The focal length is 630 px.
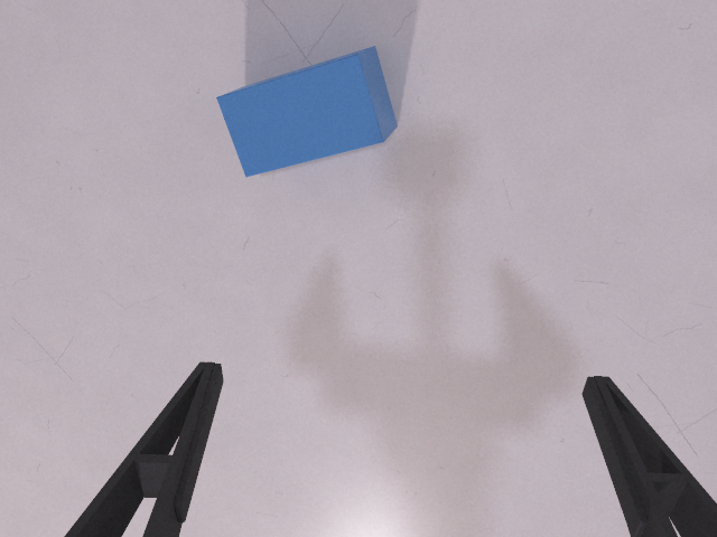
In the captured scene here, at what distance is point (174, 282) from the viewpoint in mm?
428

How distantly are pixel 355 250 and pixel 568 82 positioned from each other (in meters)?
0.151

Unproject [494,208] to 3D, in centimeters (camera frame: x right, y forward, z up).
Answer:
(7.6, 35.3, 3.3)

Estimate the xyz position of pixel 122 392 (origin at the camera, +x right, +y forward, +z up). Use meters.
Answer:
(-0.179, 0.482, -0.094)

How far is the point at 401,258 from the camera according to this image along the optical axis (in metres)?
0.380

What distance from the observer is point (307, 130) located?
32.1 cm

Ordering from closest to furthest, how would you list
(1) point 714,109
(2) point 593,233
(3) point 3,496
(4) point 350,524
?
1. (1) point 714,109
2. (2) point 593,233
3. (4) point 350,524
4. (3) point 3,496

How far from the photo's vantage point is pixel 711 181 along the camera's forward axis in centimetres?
32.0

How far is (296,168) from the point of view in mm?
372

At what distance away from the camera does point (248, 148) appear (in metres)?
0.333

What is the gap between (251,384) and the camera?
448 mm

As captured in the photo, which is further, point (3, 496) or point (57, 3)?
point (3, 496)

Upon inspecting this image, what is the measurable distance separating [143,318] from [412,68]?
0.836 ft

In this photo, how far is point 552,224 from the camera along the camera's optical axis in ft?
1.145

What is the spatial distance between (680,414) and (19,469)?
1.719 feet

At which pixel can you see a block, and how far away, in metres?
(309,113), 0.317 metres

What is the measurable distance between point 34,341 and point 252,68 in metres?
0.283

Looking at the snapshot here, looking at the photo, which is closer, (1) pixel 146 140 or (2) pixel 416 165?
(2) pixel 416 165
